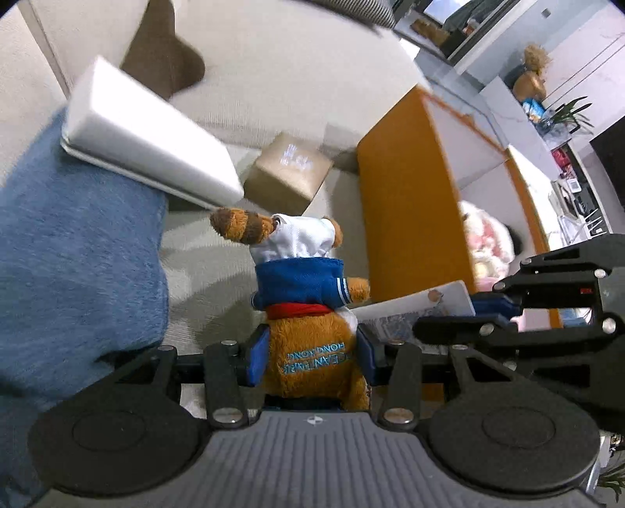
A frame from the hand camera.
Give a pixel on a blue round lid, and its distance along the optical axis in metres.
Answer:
no blue round lid in this image
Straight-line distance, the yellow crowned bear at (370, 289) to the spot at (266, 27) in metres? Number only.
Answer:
not found
